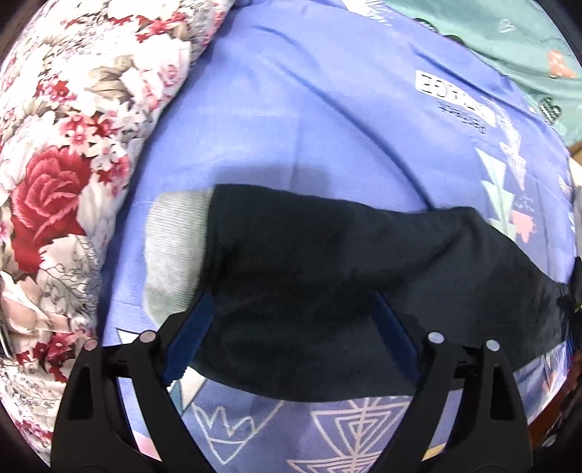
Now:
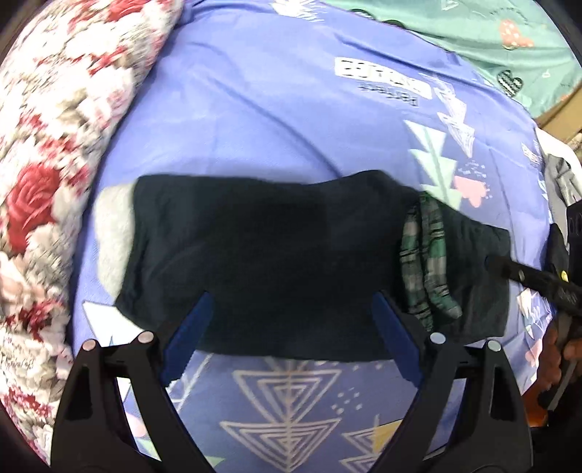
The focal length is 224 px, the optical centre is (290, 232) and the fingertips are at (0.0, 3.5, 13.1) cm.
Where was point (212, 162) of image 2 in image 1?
[297, 171]
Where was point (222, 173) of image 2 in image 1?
[311, 188]
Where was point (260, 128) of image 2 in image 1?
[348, 137]
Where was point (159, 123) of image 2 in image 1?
[221, 113]
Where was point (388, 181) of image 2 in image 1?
[480, 221]
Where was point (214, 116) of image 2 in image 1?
[295, 114]
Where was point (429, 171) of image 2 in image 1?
[494, 204]
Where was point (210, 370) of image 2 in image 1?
[284, 414]
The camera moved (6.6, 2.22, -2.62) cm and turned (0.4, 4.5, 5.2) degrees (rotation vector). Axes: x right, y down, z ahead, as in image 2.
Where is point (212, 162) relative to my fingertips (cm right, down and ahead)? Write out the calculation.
In image 1: (297, 171)
Lens distortion: too large to triangulate
Estimated depth ~ 21.1 cm
Right of the camera ~ -8.0 cm
Down from the camera ~ -7.1 cm
From the fingertips = (right, down, depth) - fingertips = (-8.0, -7.1, 21.1) - (0.0, 3.5, 13.1) = (-8.0, -10.6, 8.0) cm
Between the fingers? no
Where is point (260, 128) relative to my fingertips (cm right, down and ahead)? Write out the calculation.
In image 1: (348, 137)
Lens distortion: too large to triangulate
Estimated depth ~ 22.6 cm
Right of the camera ~ -3.3 cm
Down from the camera ~ -11.4 cm
From the fingertips = (right, down, depth) - fingertips = (-3.3, -11.4, 22.6) - (0.0, 3.5, 13.1) = (-3.3, -14.9, 9.5) cm
Between the fingers? no
